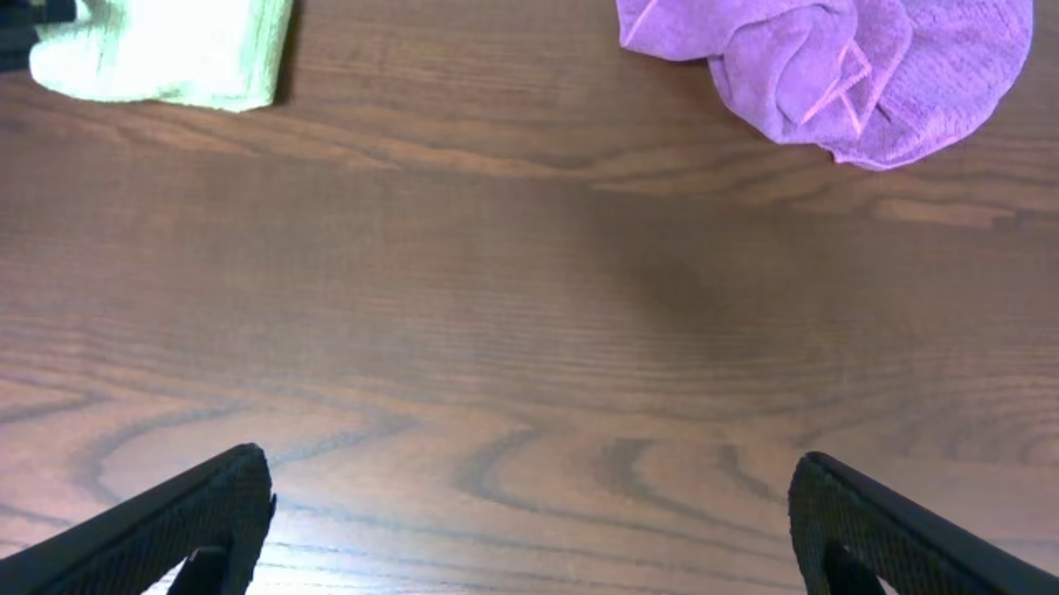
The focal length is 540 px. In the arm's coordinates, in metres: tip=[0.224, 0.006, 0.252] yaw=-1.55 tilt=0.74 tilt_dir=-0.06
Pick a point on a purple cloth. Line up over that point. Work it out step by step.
Purple cloth: pixel (866, 76)
Going straight down, the gripper lands at: (495, 474)
Error right in the image ≈ 0.270 m
Error up in the image ≈ 0.285 m
Image right, in the arm's axes = (cos(yaw), sin(yaw)) = (cos(-1.55), sin(-1.55)) = (0.021, -1.000)
Image up, in the arm's axes = (-sin(yaw), cos(yaw)) = (1.000, 0.021)
Move = error right · image right + error up · image up = 0.270 · (0.021, -1.000) + 0.285 · (1.000, 0.021) = (0.291, -0.264) m
Goal = tip + move = (0.224, 0.006) + (0.291, -0.264) = (0.515, -0.258) m
Length of the move = √(0.291² + (-0.264)²) = 0.393 m
Already lined up (within 0.02 m)? 0.393 ≥ 0.02, so no
